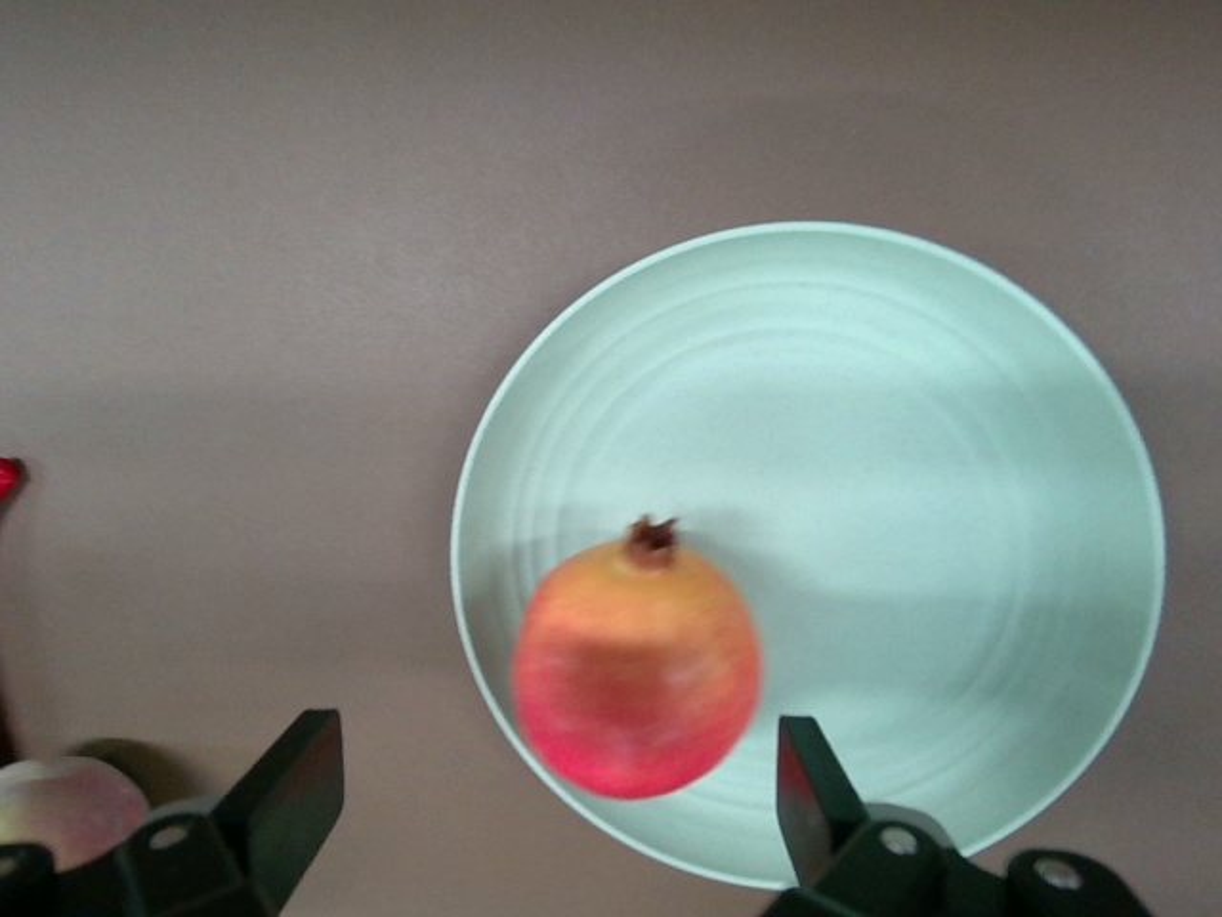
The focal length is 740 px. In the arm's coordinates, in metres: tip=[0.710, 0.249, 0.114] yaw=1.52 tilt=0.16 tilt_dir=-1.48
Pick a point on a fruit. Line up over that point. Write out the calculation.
Fruit: at (638, 660)
Going straight down, the gripper lands at: (603, 647)
Offset right in the image ≈ 0.010 m
Offset up in the image ≈ -0.003 m
Image right, in the arm's axes = (cos(yaw), sin(yaw)) = (cos(1.52), sin(1.52)) = (0.051, 0.999)
Image up, in the arm's axes = (-sin(yaw), cos(yaw)) = (-0.999, 0.051)
Move = offset right × image right + offset up × image up = 0.010 × (0.051, 0.999) + (-0.003) × (-0.999, 0.051) = (0.004, 0.010) m
New position = tip + move = (0.710, 0.249) + (0.004, 0.010) = (0.714, 0.259) m
Distance to move = √(0.004² + 0.010²) = 0.011 m
Lined up before moving (within 0.02 m)? 0.011 < 0.02, so yes
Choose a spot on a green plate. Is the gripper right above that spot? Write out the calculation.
Green plate: at (863, 421)
Going straight down, the gripper lands at: (603, 647)
Offset right in the image ≈ 0.081 m
Offset up in the image ≈ 0.060 m
Image right, in the arm's axes = (cos(yaw), sin(yaw)) = (cos(1.52), sin(1.52)) = (0.051, 0.999)
Image up, in the arm's axes = (-sin(yaw), cos(yaw)) = (-0.999, 0.051)
Move = offset right × image right + offset up × image up = 0.081 × (0.051, 0.999) + 0.060 × (-0.999, 0.051) = (-0.056, 0.084) m
New position = tip + move = (0.710, 0.249) + (-0.056, 0.084) = (0.654, 0.333) m
Distance to move = √((-0.056)² + 0.084²) = 0.101 m
Lined up (within 0.02 m)? 0.101 ≥ 0.02, so no
